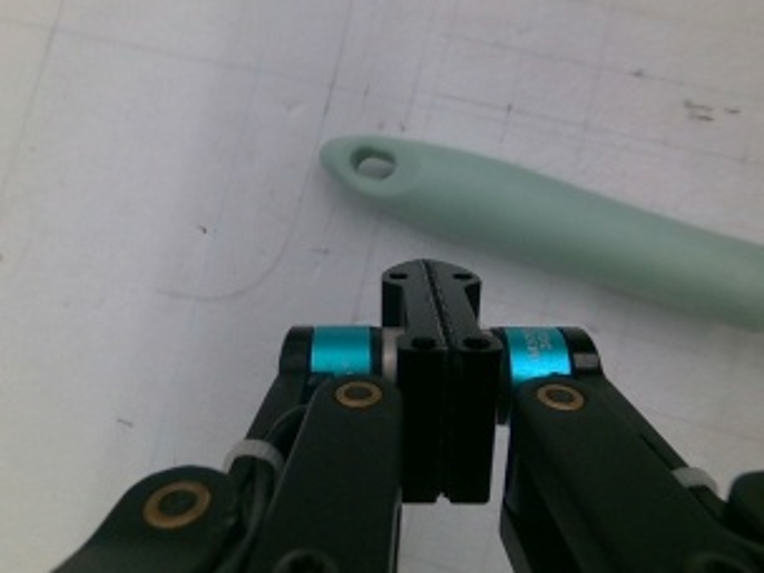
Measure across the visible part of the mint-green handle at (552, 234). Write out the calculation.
True span ~ 2.2 cm
Edges: (543, 264), (568, 188)
Apparent span = sqrt((568 - 543)**2 + (264 - 188)**2) = 80 px
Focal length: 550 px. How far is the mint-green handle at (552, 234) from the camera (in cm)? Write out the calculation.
Depth = focal length * true span / apparent span = 550 * 2.2 / 80 = 15.1 cm
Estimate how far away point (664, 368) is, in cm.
15.8
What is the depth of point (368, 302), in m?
0.168
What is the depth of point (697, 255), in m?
0.148
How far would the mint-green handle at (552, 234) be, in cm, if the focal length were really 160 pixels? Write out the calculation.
Depth = focal length * true span / apparent span = 160 * 2.2 / 80 = 4.4 cm
